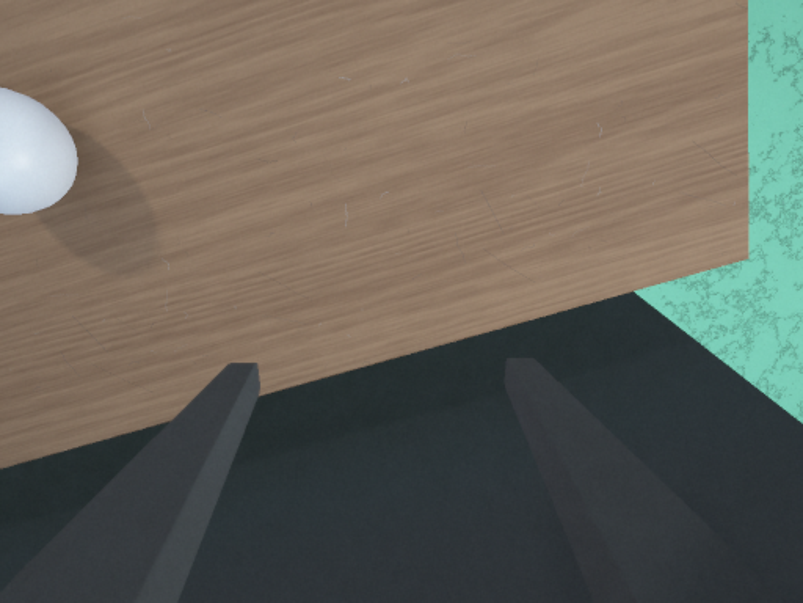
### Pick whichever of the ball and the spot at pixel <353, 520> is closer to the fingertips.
ball

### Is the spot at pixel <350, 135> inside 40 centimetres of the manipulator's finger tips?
yep

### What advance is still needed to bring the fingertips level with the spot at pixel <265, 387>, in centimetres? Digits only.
20.3

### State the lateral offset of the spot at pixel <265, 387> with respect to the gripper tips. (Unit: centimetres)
9.1 left

